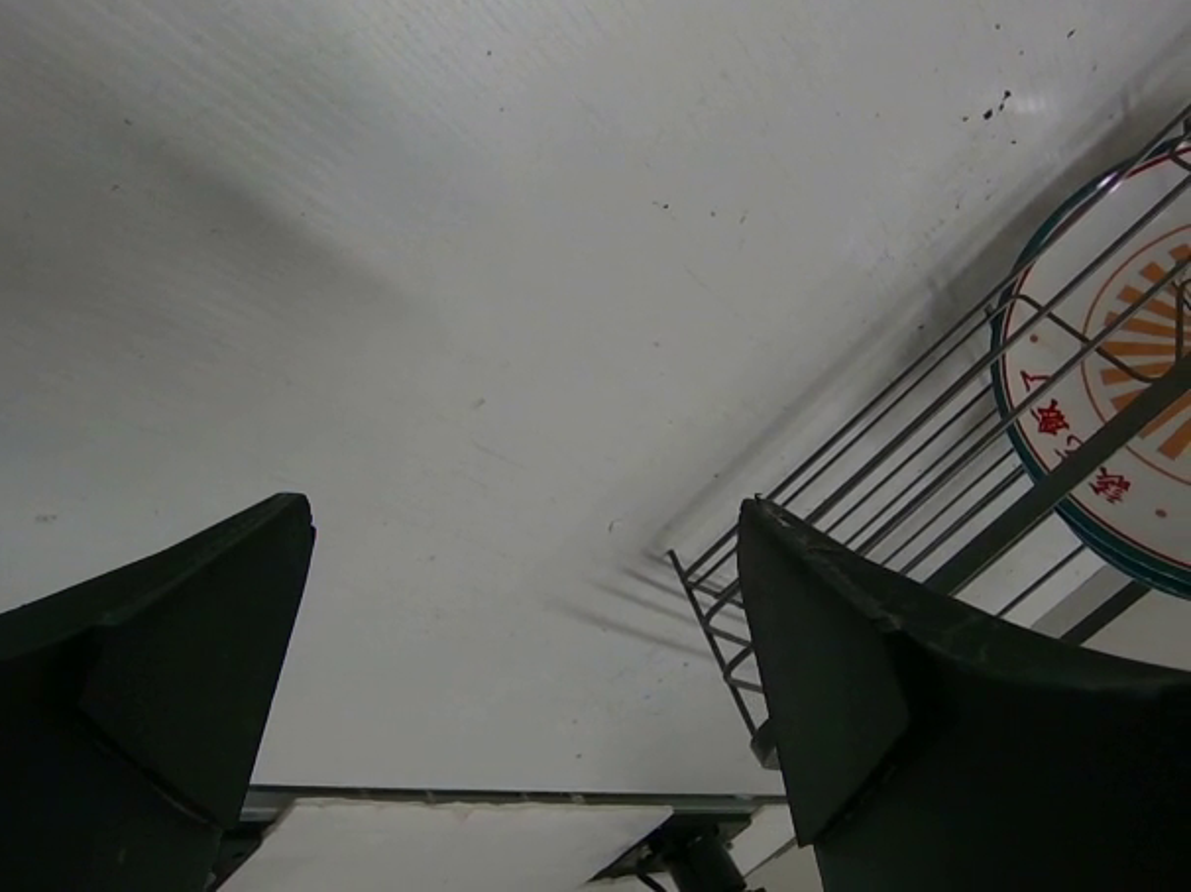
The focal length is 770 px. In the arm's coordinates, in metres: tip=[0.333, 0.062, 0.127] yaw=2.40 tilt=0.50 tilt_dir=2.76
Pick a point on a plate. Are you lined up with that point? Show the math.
Plate: at (1127, 509)
Spot straight below the gripper: (353, 253)
Offset right in the picture ≈ 0.281 m
Offset up in the picture ≈ -0.131 m
Picture right, in the arm's axes = (cos(yaw), sin(yaw)) = (cos(2.40), sin(2.40)) = (-0.737, 0.675)
Picture up, in the arm's axes = (-sin(yaw), cos(yaw)) = (-0.675, -0.737)
Move = offset right × picture right + offset up × picture up = 0.281 × (-0.737, 0.675) + (-0.131) × (-0.675, -0.737) = (-0.119, 0.286) m
Goal = tip + move = (0.333, 0.062) + (-0.119, 0.286) = (0.214, 0.348) m
Distance to move = √((-0.119)² + 0.286²) = 0.310 m
Lined up (within 0.02 m)? 0.310 ≥ 0.02, so no
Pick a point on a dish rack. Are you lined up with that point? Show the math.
Dish rack: at (918, 484)
Spot straight below the gripper: (353, 253)
Offset right in the picture ≈ 0.329 m
Offset up in the picture ≈ -0.242 m
Picture right, in the arm's axes = (cos(yaw), sin(yaw)) = (cos(2.40), sin(2.40)) = (-0.737, 0.675)
Picture up, in the arm's axes = (-sin(yaw), cos(yaw)) = (-0.675, -0.737)
Move = offset right × picture right + offset up × picture up = 0.329 × (-0.737, 0.675) + (-0.242) × (-0.675, -0.737) = (-0.079, 0.400) m
Goal = tip + move = (0.333, 0.062) + (-0.079, 0.400) = (0.254, 0.462) m
Distance to move = √((-0.079)² + 0.400²) = 0.408 m
Lined up (within 0.02 m)? 0.408 ≥ 0.02, so no
